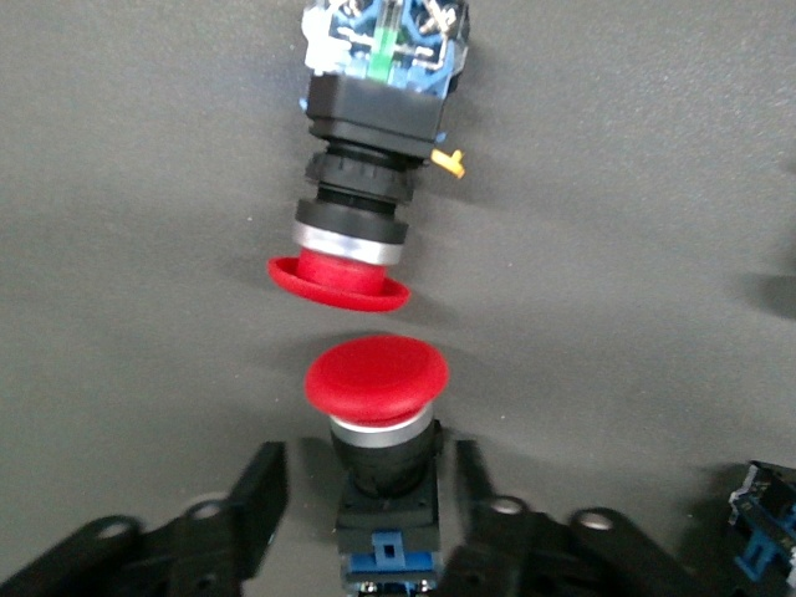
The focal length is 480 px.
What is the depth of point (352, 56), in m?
0.11
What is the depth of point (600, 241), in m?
0.14
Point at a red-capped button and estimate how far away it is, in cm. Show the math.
Location: (374, 379)
Endpoints: (305, 380), (447, 380)
Size in the image = 447 - 305 = 142 px
True size ~ 3.8 cm
Depth = focal length * true size / size in the image = 480 * 3.8 / 142 = 12.8 cm
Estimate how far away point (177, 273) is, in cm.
15.4
